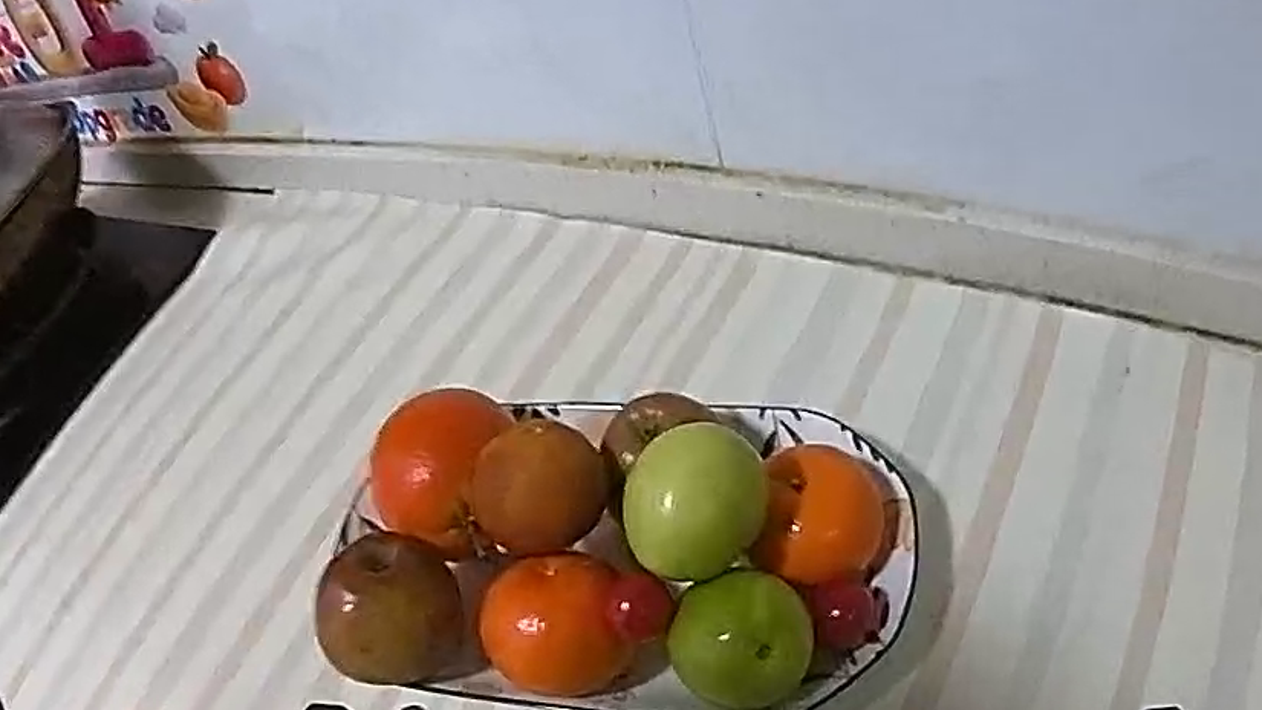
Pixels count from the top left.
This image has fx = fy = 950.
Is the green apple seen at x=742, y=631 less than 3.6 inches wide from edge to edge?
Yep
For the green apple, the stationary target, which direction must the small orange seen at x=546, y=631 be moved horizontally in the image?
right
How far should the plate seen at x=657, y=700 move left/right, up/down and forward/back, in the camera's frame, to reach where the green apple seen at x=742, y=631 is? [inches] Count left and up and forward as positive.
-1.3, 1.3, -1.2
